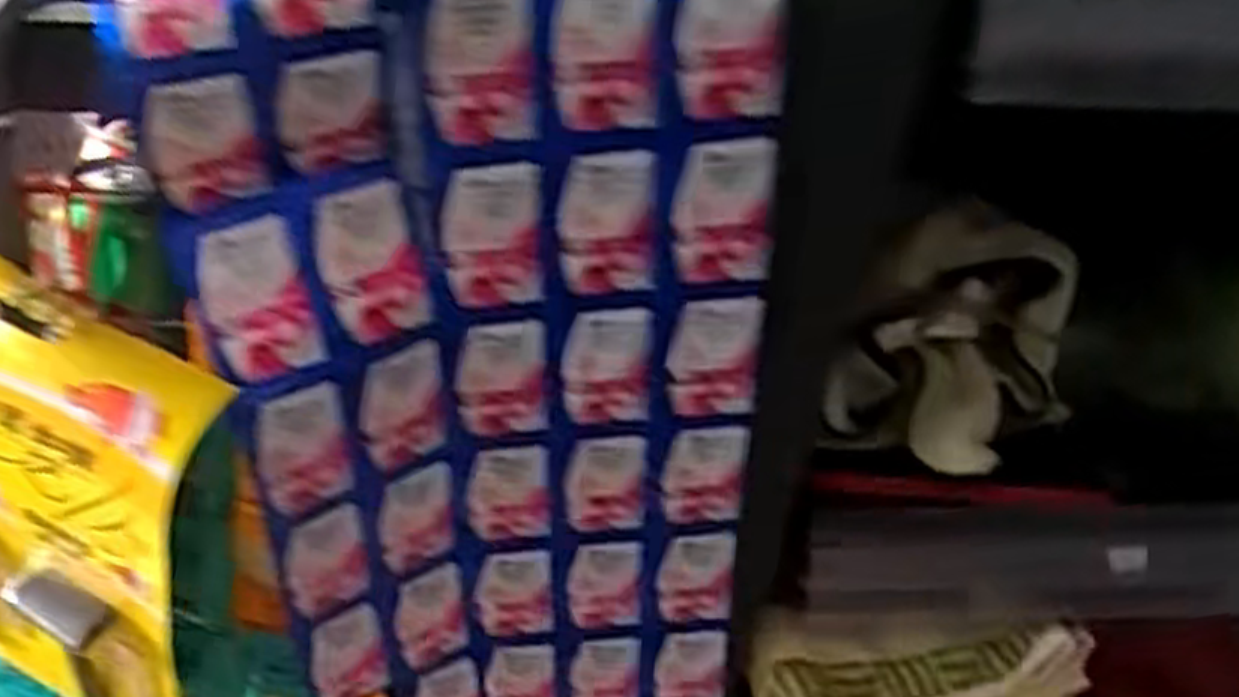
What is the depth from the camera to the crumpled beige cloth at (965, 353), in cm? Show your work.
Edge pixels: (962, 199), (962, 476)
Actual size across the view ~ 14.8 cm
Apparent size = 476 - 199 = 277 px
Focal length ~ 1150 px
Depth = focal length * actual size / apparent size = 1150 * 14.8 / 277 = 61.4 cm
